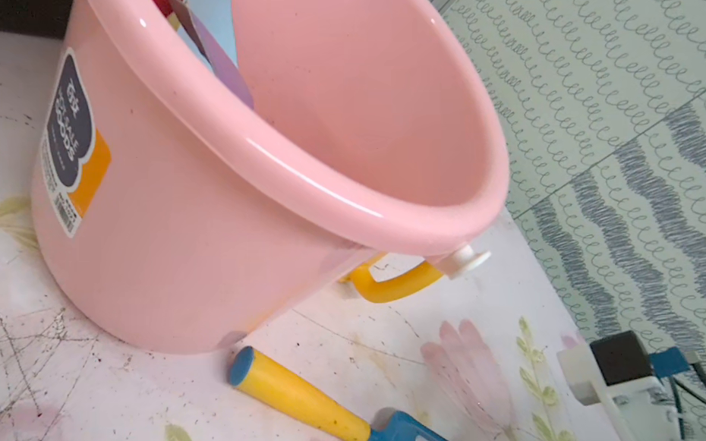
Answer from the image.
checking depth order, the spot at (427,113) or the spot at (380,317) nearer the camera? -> When the spot at (427,113) and the spot at (380,317) are compared by distance to the camera, the closer is the spot at (427,113).
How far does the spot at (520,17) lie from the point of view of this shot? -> Seen from the camera, the spot at (520,17) lies at a depth of 84.0 cm.
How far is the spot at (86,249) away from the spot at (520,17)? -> The actual distance between the spot at (86,249) and the spot at (520,17) is close to 76.3 cm.
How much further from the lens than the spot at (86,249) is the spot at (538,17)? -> Taking the spot at (86,249) as the reference, the spot at (538,17) is farther away by 60.8 cm.
